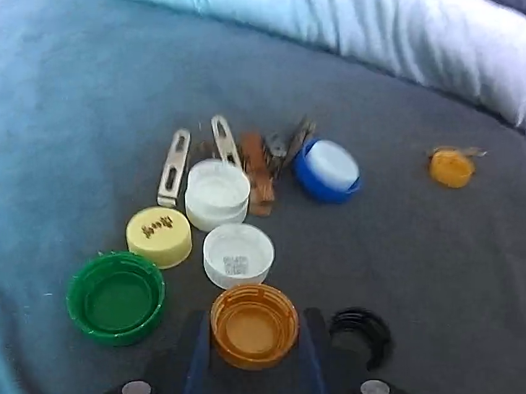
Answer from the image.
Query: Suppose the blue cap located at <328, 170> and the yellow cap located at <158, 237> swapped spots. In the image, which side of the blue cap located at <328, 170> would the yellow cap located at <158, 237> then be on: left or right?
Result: right
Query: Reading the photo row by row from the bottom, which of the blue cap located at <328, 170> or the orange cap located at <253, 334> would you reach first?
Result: the orange cap
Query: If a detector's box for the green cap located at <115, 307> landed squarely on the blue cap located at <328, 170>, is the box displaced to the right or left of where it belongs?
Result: right
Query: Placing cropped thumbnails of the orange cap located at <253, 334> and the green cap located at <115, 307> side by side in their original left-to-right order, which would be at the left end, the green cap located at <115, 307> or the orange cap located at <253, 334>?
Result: the green cap
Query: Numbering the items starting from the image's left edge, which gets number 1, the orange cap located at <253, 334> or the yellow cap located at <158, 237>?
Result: the yellow cap
